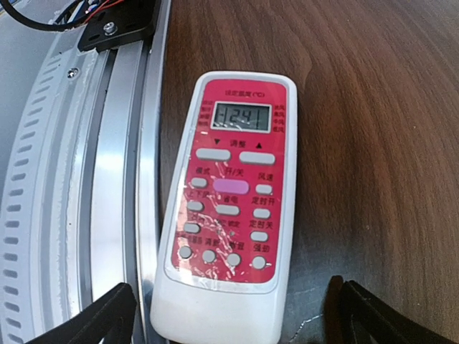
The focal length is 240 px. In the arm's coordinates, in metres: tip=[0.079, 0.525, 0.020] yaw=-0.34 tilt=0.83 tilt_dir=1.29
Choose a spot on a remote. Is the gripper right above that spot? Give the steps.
Remote: at (220, 288)
Where the gripper would land: (236, 300)
Error right in the picture ≈ -0.005 m
Error up in the picture ≈ 0.006 m
Picture right, in the arm's axes = (cos(yaw), sin(yaw)) = (cos(-0.34), sin(-0.34)) = (0.943, -0.333)
Picture up, in the arm's axes = (-sin(yaw), cos(yaw)) = (0.333, 0.943)
Move = error right × picture right + error up × picture up = -0.005 × (0.943, -0.333) + 0.006 × (0.333, 0.943) = (-0.003, 0.007) m
Goal = tip + move = (0.079, 0.525) + (-0.003, 0.007) = (0.076, 0.532) m
Distance to move = √((-0.003)² + 0.007²) = 0.008 m
Lined up (within 0.02 m)? 0.008 < 0.02, so yes
